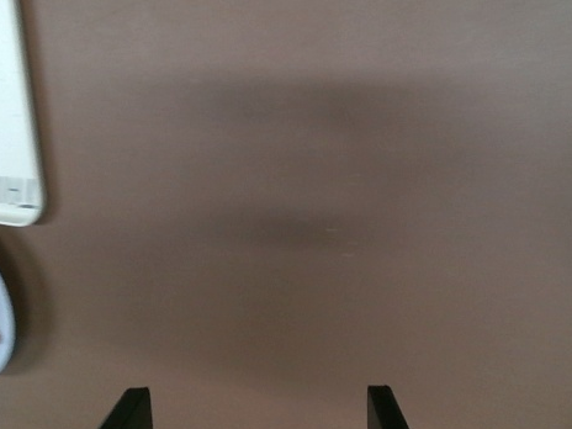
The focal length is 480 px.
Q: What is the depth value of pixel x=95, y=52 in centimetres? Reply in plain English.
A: Maybe 40.9 cm.
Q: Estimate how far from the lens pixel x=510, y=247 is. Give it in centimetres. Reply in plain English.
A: Roughly 34.9 cm from the viewpoint.
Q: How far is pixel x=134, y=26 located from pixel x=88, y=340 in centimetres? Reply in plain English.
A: Roughly 32.3 cm.
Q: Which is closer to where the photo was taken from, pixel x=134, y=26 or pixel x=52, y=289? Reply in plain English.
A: Closer: pixel x=134, y=26
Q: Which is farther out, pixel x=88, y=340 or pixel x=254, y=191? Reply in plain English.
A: I'd go with pixel x=88, y=340.
